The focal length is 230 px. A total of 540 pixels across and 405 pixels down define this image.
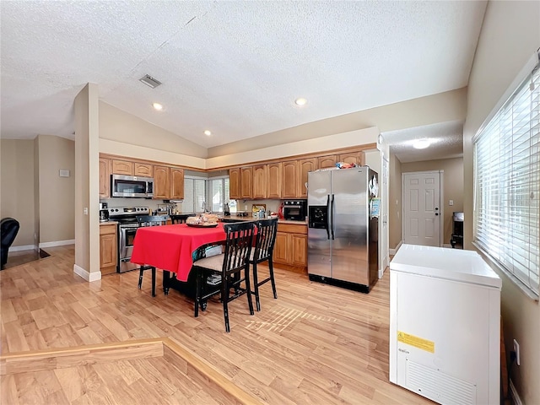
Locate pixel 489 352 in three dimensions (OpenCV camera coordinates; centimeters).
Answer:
(119, 81, 125)

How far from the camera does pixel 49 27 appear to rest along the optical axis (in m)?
2.50

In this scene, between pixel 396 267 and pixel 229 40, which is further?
pixel 229 40

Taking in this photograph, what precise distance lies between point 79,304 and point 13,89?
3.42 metres

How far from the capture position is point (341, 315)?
2.45 metres

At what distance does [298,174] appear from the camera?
4.40 m

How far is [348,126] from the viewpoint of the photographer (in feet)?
12.9

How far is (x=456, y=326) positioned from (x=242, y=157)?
463cm

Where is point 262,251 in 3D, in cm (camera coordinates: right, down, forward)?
(-9, 60, 279)

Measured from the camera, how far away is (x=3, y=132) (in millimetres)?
5176

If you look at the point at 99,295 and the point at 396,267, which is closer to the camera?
the point at 396,267

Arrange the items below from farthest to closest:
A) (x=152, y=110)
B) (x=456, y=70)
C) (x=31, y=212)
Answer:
(x=31, y=212) > (x=152, y=110) > (x=456, y=70)

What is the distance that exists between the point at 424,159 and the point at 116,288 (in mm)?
6708

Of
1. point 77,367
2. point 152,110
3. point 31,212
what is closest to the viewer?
point 77,367

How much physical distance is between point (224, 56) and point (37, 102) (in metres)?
3.57

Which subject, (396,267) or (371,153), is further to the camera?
(371,153)

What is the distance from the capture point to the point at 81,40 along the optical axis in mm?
2734

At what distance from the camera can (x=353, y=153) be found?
3789mm

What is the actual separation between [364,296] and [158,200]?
4703 millimetres

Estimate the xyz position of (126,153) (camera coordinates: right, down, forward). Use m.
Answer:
(-2.80, -0.94, 4.50)

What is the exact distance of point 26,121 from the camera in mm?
4723

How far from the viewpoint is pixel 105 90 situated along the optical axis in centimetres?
396

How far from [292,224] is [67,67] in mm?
4008
